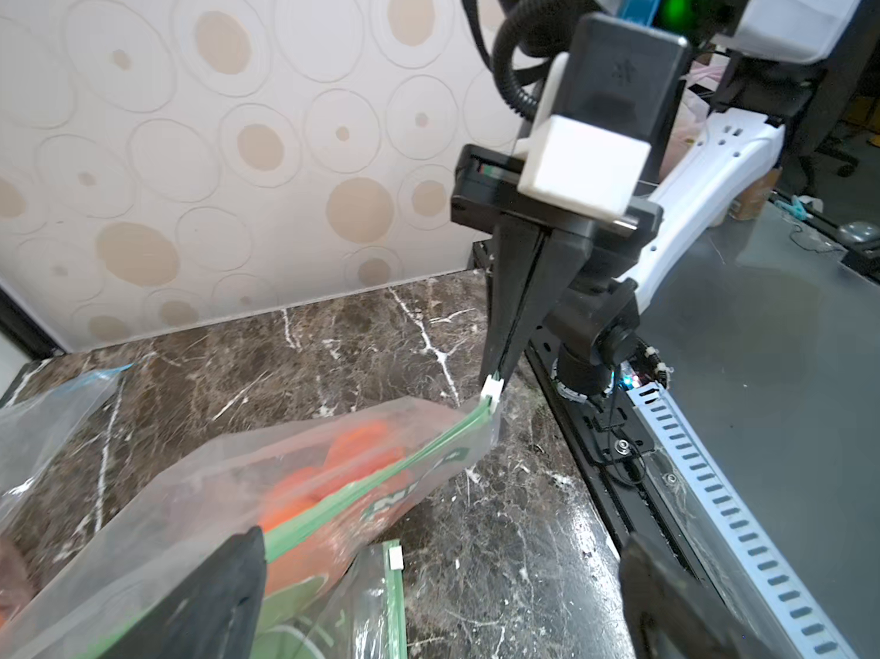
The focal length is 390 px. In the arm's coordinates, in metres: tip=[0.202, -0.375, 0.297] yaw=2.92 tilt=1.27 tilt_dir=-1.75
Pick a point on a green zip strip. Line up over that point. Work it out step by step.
Green zip strip: pixel (394, 577)
Spot straight below the gripper: below the picture
Error right in the picture ≈ -0.074 m
Error up in the picture ≈ 0.073 m
Picture right, in the arm's axes = (cos(yaw), sin(yaw)) = (cos(2.92), sin(2.92)) = (-0.976, 0.220)
Picture up, in the arm's axes = (-sin(yaw), cos(yaw)) = (-0.220, -0.976)
Move = error right * picture right + error up * picture up = -0.074 * (-0.976, 0.220) + 0.073 * (-0.220, -0.976) = (0.056, -0.088) m
Target = tip + move = (0.202, -0.375) + (0.056, -0.088) = (0.258, -0.463) m
Length of the move = sqrt(0.056^2 + (-0.088)^2) = 0.104 m
Lined up already (within 0.02 m)? 0.104 >= 0.02, so no
